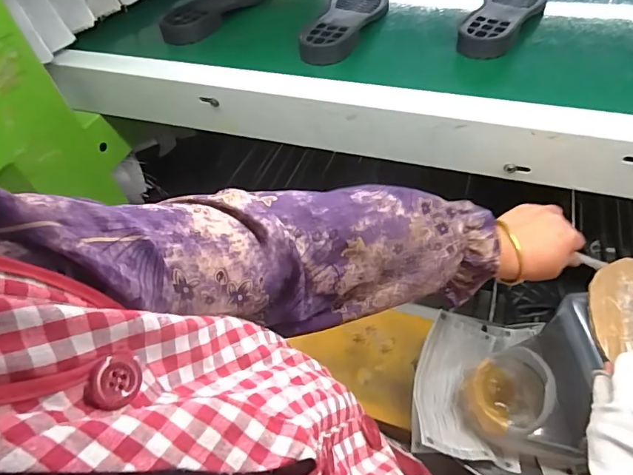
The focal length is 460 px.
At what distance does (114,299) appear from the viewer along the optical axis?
24.2 centimetres

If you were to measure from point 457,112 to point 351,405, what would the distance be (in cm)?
31.3

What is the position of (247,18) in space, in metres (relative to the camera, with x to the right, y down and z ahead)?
(-0.107, -0.350, 0.705)

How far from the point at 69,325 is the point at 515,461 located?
1.660 feet

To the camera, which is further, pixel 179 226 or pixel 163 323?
pixel 179 226

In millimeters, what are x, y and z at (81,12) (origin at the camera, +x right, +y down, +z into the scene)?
(-342, -334, 675)

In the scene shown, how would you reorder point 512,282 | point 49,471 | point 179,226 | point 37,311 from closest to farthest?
1. point 49,471
2. point 37,311
3. point 179,226
4. point 512,282

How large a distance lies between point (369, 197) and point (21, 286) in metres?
0.25

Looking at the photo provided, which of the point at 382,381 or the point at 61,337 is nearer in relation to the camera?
the point at 61,337

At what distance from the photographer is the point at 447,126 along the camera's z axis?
47.3cm

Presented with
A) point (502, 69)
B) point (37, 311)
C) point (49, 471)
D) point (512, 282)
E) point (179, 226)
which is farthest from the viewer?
point (502, 69)

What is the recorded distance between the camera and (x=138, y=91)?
0.62m

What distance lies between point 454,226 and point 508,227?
0.318 ft

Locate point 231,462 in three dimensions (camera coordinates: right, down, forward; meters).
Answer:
(-0.037, 0.102, 0.224)

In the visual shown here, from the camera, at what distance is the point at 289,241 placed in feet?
1.08

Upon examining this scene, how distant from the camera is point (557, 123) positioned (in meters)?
0.44

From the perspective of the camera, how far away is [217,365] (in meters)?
0.28

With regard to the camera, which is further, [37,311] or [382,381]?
[382,381]

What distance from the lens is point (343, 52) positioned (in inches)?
22.34

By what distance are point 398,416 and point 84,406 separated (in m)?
0.45

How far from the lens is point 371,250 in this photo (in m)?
0.37

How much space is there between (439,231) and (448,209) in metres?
0.02

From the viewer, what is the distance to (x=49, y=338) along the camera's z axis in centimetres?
20.6
